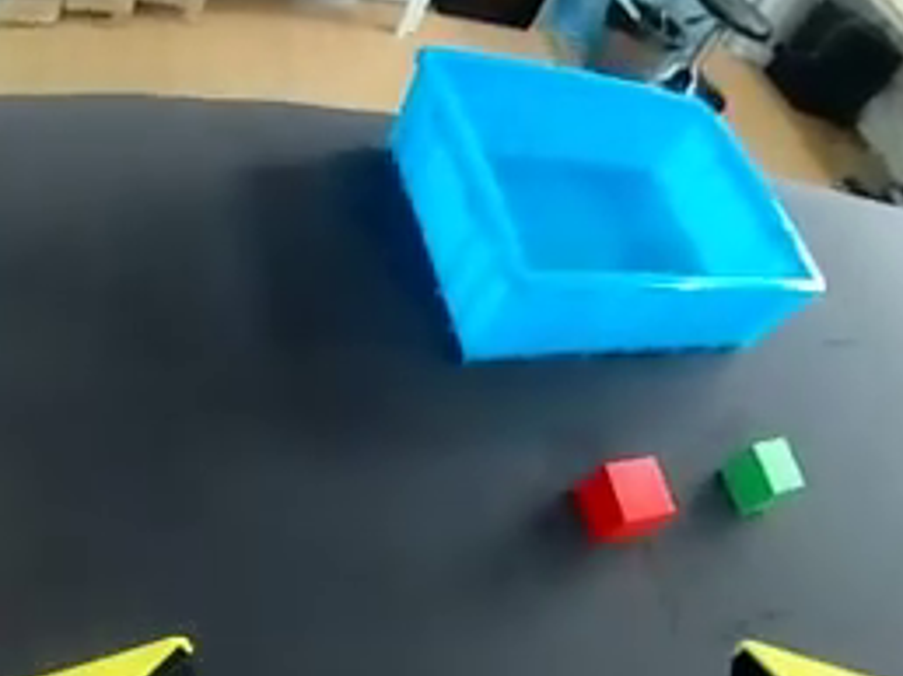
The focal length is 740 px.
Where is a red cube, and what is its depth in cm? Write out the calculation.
Position in the image: (624, 499)
Edges: (584, 513), (667, 485)
Size in pixels = sqrt((667 - 584)^2 + (513 - 485)^2) = 88 px
Actual size ≈ 4.0 cm
Depth = focal length * actual size / size in pixels = 740 * 4.0 / 88 = 33.6 cm
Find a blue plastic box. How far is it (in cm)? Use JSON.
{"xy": [593, 211], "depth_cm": 46.2}
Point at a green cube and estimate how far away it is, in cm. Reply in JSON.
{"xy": [764, 471], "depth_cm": 36.4}
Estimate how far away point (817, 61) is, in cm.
246.9
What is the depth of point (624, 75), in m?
2.054
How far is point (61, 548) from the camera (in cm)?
23.5
